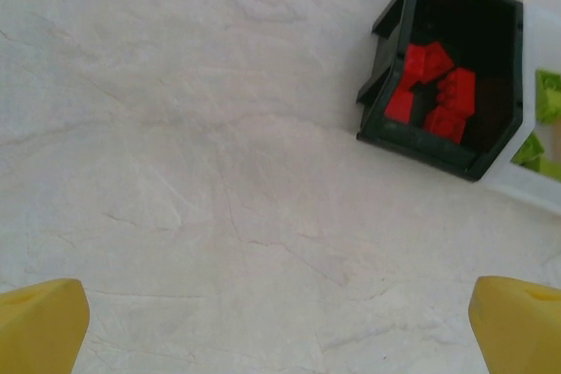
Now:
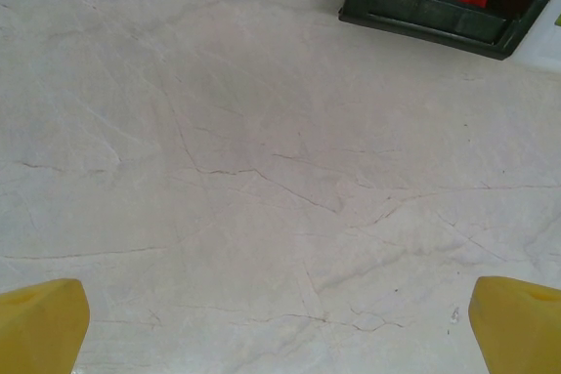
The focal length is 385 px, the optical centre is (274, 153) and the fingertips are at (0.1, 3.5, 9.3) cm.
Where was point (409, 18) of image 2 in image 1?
[406, 144]
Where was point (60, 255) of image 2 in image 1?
[125, 292]
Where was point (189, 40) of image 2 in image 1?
[243, 139]
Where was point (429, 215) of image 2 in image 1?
[414, 297]
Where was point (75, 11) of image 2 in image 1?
[164, 107]
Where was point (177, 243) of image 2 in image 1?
[216, 295]
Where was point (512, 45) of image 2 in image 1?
[480, 173]
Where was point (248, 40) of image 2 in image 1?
[287, 144]
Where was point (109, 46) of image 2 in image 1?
[185, 136]
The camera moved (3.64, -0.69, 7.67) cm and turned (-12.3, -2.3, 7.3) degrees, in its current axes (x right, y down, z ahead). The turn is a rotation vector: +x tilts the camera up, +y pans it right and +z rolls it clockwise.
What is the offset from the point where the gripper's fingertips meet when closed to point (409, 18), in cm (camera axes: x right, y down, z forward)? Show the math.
Match in image 1: (406, 144)
Lens distortion: small, but the point shifts too little to triangulate reliably
Depth ≈ 24.3 cm
Right of the camera = (x - centre x) × depth / focal length = (409 - 274) × 24.3 / 385 = 8.5 cm
Down from the camera = (y - centre y) × depth / focal length = (18 - 153) × 24.3 / 385 = -8.5 cm
Offset = (right, down, depth) - fingertips = (8.5, -8.5, 24.3) - (0.1, 3.5, 9.3) = (8.4, -12.0, 15.0) cm
Between the fingers? no
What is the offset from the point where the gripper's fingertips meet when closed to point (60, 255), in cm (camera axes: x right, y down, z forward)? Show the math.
Match in image 1: (125, 292)
Lens distortion: small
Corrected for the turn = (125, 292) rotated by (12.3, 2.3, -7.3) degrees = (163, 218)
Parallax in x = 163 - 60 = 103 px
Pixels from centre = 163 - 274 = -111 px
Depth = (focal length × move right - pixels from centre × move ahead) / parallax = (385 × 3.64 - (-111) × 7.67) / 103 = (1401.4 - (-851.37)) / 103 = 2252.77 / 103 = 21.9 cm
Right of the camera ≈ -12.4 cm
Down from the camera ≈ 5.8 cm
Offset = (right, down, depth) - fingertips = (-12.4, 5.8, 21.9) - (0.1, 3.5, 9.3) = (-12.5, 2.3, 12.6) cm
Between the fingers? no
